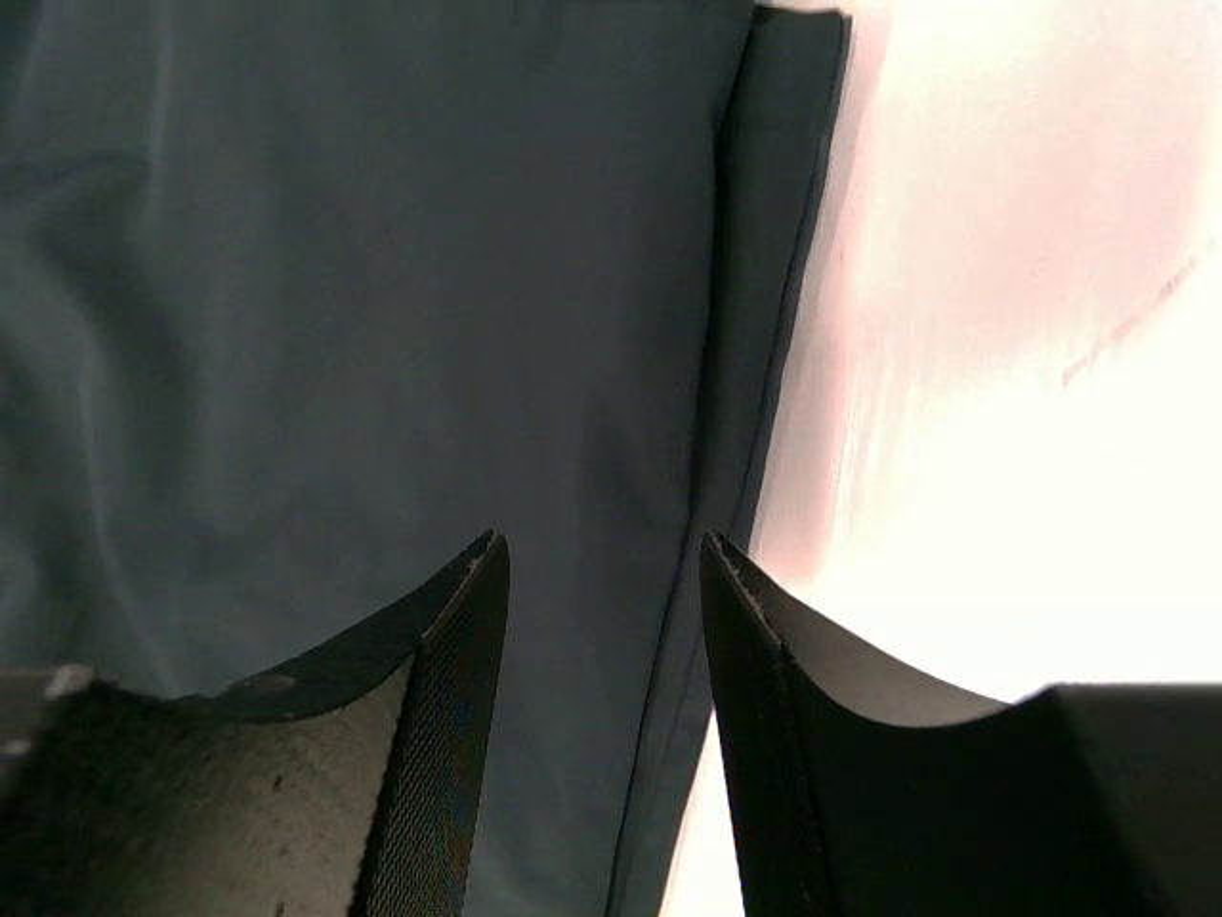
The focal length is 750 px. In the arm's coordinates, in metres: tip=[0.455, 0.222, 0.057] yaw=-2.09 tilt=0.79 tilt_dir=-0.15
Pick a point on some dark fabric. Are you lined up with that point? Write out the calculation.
Dark fabric: pixel (363, 291)
Where the gripper would land if it went straight down: (650, 512)
Error right in the image ≈ -0.081 m
Error up in the image ≈ 0.053 m
Image right, in the arm's axes = (cos(yaw), sin(yaw)) = (cos(-2.09), sin(-2.09)) = (-0.496, -0.868)
Image up, in the arm's axes = (-sin(yaw), cos(yaw)) = (0.868, -0.496)
Move = error right * image right + error up * image up = -0.081 * (-0.496, -0.868) + 0.053 * (0.868, -0.496) = (0.086, 0.044) m
New position = tip + move = (0.455, 0.222) + (0.086, 0.044) = (0.541, 0.266) m
Distance to move = sqrt(0.086^2 + 0.044^2) = 0.097 m
Lined up (within 0.02 m)? 0.097 >= 0.02, so no
